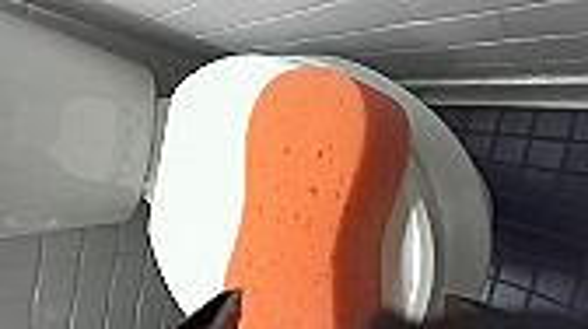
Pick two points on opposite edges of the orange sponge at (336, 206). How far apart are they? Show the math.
Real size ≈ 10.7 cm
Endpoints: (246, 192), (387, 214)
Size in pixels = √((387 - 246)² + (214 - 192)²) = 143 px
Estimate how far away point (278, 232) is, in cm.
21.8
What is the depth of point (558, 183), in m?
0.500
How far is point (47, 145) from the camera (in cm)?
48.8
